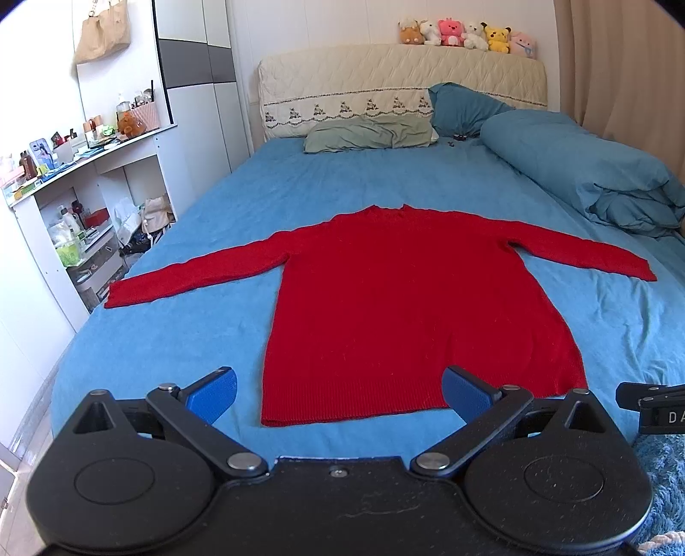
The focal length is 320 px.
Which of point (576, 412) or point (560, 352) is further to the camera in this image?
point (560, 352)

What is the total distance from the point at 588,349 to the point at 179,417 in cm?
38.6

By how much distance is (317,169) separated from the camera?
113.0cm

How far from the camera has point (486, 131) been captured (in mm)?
1165

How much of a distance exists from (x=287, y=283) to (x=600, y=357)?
42.7 centimetres

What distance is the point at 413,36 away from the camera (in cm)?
134.2

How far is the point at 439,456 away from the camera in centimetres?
6.1

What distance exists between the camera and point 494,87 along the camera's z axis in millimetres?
1398

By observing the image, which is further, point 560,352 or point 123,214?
point 123,214

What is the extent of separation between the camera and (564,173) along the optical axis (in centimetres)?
66.9

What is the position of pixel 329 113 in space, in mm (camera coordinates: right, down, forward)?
(-70, -1081, 1650)

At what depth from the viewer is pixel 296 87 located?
5.255 feet

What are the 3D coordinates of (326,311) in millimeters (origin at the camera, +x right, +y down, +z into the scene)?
(-17, 18, 392)

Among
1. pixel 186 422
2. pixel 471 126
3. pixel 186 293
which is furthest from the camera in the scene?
pixel 471 126

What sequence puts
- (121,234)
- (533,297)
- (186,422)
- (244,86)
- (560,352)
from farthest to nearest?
(244,86) → (121,234) → (533,297) → (560,352) → (186,422)

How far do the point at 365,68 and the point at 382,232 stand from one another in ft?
5.013

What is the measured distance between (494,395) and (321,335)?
0.275 m

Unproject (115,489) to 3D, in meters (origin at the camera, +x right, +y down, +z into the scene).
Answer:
(-0.045, 0.038, 0.042)

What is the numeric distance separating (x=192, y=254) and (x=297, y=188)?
1.422ft

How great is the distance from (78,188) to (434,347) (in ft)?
5.218

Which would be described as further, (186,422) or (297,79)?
(297,79)

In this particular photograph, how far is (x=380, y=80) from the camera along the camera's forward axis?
1.505 meters

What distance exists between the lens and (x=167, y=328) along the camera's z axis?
1.385 feet
